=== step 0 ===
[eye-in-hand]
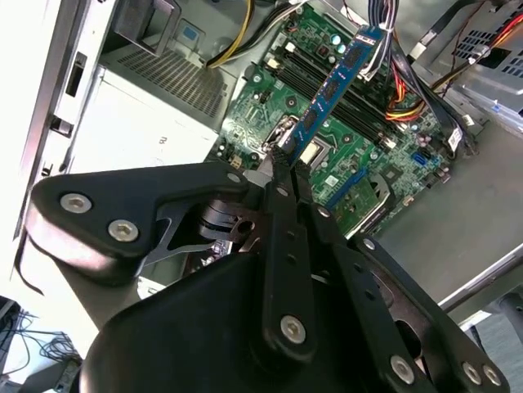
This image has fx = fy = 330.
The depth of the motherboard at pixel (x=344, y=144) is 36 cm.
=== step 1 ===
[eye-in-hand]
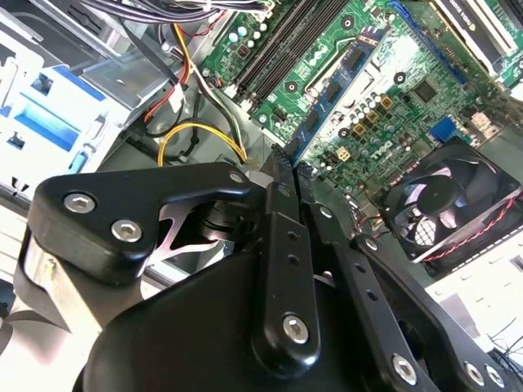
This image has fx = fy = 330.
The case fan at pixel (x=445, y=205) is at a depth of 26 cm.
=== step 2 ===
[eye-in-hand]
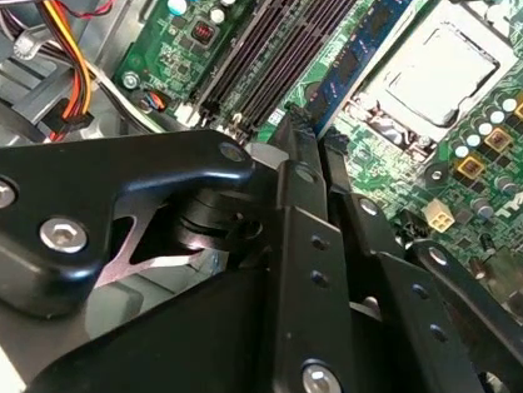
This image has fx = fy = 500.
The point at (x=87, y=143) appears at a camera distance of 9 cm.
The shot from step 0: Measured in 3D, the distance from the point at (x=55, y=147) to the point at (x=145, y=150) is 6 cm.
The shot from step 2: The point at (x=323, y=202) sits 12 cm from the camera.
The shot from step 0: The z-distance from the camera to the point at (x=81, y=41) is 17 cm.
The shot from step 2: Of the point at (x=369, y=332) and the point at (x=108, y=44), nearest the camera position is the point at (x=369, y=332).
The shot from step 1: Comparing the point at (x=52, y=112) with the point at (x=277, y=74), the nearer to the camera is the point at (x=52, y=112).
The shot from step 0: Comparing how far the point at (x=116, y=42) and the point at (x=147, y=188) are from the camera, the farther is the point at (x=116, y=42).
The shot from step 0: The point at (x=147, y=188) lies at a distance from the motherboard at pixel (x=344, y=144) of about 30 cm.
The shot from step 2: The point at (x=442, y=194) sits 25 cm from the camera.
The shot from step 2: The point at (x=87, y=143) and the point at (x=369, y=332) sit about 6 cm from each other.
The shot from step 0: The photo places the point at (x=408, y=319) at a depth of 10 cm.
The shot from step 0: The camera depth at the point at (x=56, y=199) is 7 cm.
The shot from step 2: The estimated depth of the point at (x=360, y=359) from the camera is 8 cm.
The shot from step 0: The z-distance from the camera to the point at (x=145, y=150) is 22 cm.
